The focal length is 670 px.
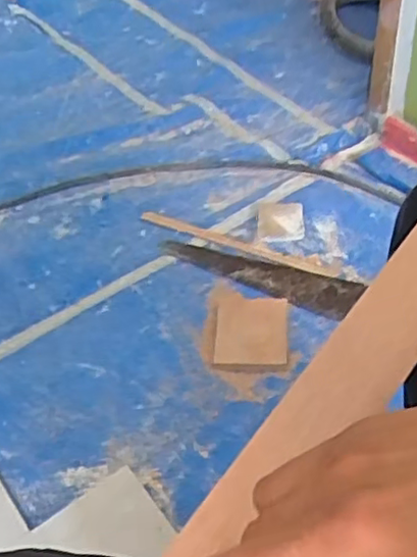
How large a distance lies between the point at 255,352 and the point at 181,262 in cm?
22.8

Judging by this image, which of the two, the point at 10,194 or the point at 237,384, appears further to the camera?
the point at 10,194

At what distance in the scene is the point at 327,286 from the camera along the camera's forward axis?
104.9 cm

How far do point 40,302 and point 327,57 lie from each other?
2.692 ft

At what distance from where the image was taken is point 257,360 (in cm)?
97.8

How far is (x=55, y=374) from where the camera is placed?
1.00 meters

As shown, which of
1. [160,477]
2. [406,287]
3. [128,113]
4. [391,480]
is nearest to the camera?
[391,480]

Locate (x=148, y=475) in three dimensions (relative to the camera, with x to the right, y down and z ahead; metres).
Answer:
(-0.081, 0.265, 0.882)

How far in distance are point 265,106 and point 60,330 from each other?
631 mm

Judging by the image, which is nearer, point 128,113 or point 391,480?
point 391,480

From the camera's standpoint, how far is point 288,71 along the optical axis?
146.1cm

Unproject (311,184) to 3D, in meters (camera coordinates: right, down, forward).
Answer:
(0.187, -0.170, 1.212)

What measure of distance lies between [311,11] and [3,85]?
27.52 inches

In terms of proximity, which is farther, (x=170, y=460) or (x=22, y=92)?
(x=22, y=92)

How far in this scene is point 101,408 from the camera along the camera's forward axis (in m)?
0.96

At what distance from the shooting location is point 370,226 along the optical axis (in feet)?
3.67

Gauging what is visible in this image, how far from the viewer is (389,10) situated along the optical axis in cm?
113.3

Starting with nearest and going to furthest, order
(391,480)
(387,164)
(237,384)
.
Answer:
(391,480) < (237,384) < (387,164)

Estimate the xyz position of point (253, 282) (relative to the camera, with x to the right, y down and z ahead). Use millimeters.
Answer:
(73, 6, 1074)

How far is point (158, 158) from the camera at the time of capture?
4.291 ft

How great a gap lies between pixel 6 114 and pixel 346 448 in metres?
1.35

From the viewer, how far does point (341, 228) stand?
3.742 feet

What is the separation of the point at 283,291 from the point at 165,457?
1.075 feet
